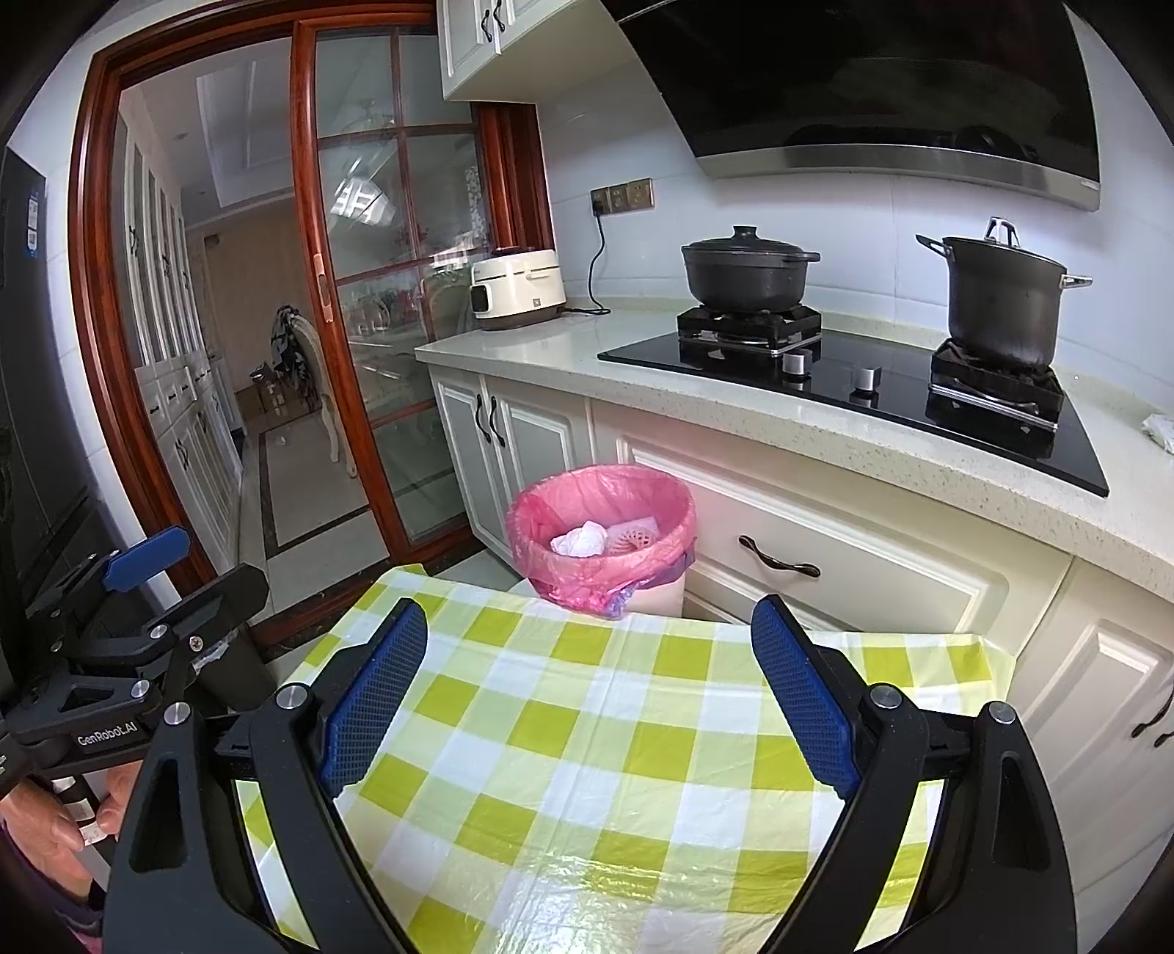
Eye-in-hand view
will need to grip the trash bin, how wide is it Answer: Approx. 226 mm
The cooktop and the trash bin: which one is nearer to the camera? Answer: The cooktop
What's the distance to the white tissue at column 585, row 541 from the camera position? Answer: Approx. 619 mm
